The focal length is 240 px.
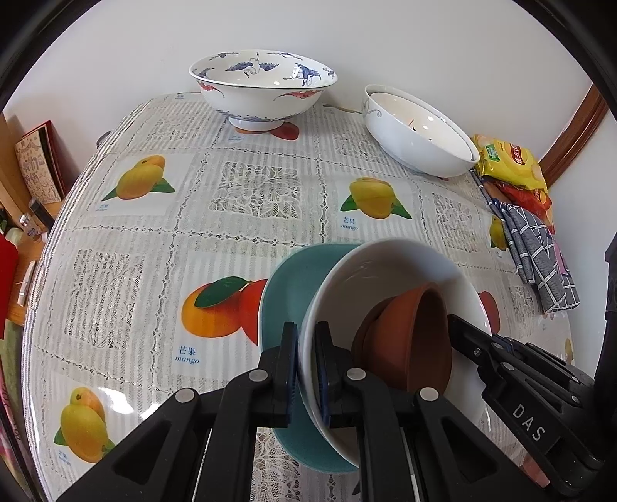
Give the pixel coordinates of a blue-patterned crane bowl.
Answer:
(262, 85)

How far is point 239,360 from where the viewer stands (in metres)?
0.145

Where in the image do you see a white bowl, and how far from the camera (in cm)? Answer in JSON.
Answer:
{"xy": [386, 267], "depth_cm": 13.0}

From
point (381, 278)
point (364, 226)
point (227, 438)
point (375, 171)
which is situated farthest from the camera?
point (375, 171)

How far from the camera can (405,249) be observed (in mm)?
123

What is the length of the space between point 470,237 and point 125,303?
0.382 meters

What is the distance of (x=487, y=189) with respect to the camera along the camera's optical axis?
0.327 m

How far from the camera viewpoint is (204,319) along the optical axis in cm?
15.1

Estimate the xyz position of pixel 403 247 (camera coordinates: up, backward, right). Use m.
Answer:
(0.012, -0.122, 0.054)

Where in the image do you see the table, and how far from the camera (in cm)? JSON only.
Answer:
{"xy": [154, 247], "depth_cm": 16.4}

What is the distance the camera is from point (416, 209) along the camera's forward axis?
0.805 feet

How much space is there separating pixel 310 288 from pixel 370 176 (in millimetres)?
184

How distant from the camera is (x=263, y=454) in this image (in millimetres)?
118

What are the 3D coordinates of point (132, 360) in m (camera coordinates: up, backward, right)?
(-0.064, -0.125, -0.121)

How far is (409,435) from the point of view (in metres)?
0.059

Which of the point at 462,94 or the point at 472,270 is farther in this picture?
the point at 462,94

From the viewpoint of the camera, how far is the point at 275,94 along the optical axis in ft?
0.592

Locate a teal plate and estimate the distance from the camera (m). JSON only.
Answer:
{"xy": [287, 294], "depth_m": 0.133}

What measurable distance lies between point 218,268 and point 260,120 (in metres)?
0.173

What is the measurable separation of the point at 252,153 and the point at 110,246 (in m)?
0.173

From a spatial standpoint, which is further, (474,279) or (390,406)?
(474,279)
